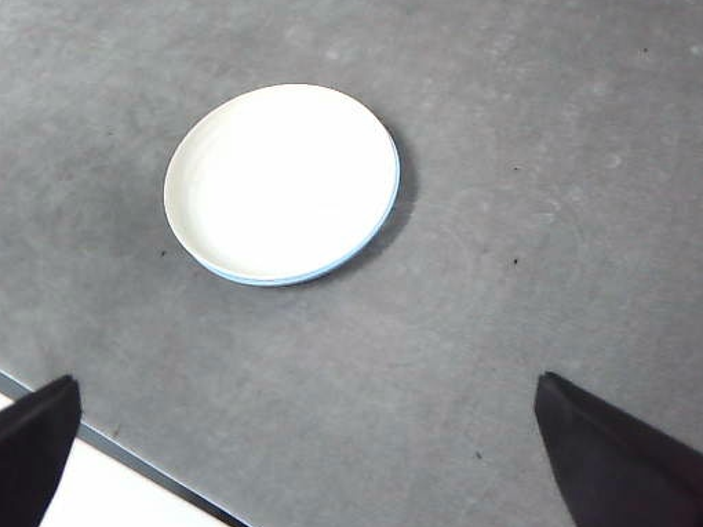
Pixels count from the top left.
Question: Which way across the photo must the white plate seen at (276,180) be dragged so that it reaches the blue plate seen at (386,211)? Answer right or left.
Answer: right

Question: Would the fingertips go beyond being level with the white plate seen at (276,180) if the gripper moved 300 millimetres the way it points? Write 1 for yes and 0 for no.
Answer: 0

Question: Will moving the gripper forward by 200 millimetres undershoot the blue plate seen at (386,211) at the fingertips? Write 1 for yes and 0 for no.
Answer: 1

